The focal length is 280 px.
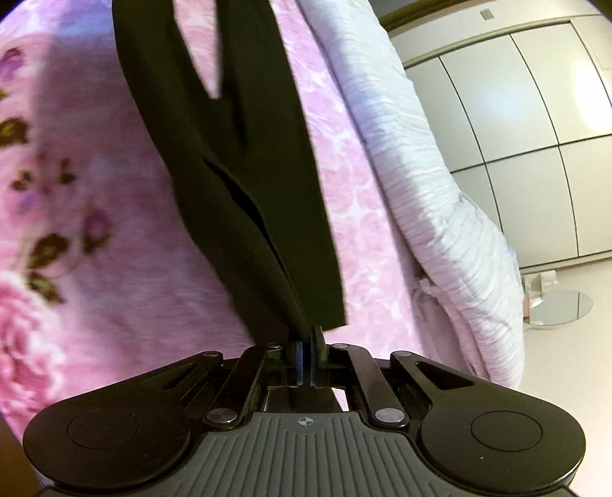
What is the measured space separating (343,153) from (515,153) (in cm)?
179.0

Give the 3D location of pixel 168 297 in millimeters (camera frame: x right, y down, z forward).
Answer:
(-126, 31, 251)

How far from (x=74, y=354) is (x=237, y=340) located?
176 millimetres

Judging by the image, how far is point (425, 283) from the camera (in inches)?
27.91

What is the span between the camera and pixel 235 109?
0.358m

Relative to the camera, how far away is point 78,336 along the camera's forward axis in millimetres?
177

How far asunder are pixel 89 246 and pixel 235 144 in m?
0.231

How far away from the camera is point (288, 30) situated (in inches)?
21.27

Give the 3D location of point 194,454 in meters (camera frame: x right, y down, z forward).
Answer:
(-0.022, 0.039, 0.046)

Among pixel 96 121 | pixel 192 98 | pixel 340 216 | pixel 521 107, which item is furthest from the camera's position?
pixel 521 107

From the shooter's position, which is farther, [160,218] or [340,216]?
[340,216]

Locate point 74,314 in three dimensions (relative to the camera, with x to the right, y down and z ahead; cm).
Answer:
(-18.7, 4.2, 17.9)

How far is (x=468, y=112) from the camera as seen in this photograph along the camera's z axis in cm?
158.3

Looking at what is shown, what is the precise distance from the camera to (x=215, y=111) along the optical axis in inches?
13.13

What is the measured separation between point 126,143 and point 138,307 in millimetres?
171

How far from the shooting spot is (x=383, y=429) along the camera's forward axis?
0.056 meters

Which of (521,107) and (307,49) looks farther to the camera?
(521,107)

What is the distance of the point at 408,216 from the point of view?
2.249 ft

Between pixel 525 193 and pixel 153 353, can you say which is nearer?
pixel 153 353

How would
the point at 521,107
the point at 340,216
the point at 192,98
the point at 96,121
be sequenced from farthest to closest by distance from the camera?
1. the point at 521,107
2. the point at 340,216
3. the point at 192,98
4. the point at 96,121

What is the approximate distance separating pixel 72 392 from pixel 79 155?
0.218 m

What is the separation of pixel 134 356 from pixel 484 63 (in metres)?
2.373

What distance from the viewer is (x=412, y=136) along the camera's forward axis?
0.668m
